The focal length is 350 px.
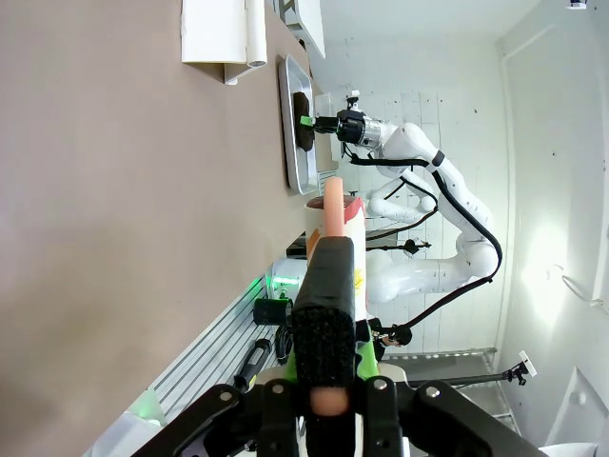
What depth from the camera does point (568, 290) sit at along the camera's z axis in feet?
7.56

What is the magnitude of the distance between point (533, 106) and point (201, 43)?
347.4 centimetres

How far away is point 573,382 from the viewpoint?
2002 mm

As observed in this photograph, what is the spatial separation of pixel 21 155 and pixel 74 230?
0.244 ft

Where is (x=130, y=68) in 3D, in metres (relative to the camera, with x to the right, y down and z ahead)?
(-0.170, -0.162, 0.281)

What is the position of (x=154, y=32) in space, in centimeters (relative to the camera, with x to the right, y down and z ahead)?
(-16.5, -22.1, 31.0)

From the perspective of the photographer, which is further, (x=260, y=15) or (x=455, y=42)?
(x=455, y=42)

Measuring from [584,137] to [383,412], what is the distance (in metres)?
2.88

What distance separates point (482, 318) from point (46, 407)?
475.3 cm

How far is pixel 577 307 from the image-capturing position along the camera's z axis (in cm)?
213.5

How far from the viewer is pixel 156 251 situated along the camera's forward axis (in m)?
0.33

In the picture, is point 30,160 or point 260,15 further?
point 260,15

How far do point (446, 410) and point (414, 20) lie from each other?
380.6cm

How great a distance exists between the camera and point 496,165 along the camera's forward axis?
139.47 inches

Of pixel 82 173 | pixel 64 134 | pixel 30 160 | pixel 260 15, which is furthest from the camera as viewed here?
pixel 260 15

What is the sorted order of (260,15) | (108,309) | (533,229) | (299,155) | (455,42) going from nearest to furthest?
(108,309)
(260,15)
(299,155)
(533,229)
(455,42)

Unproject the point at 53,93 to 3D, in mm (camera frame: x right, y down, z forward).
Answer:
(-187, -104, 194)

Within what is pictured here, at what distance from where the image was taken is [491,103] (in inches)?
132.55

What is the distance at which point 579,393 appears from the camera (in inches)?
74.55

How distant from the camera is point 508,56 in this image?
117.09 inches

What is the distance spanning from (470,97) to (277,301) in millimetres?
3597

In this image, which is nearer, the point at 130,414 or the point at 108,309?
the point at 108,309

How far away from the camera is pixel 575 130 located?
6.707ft
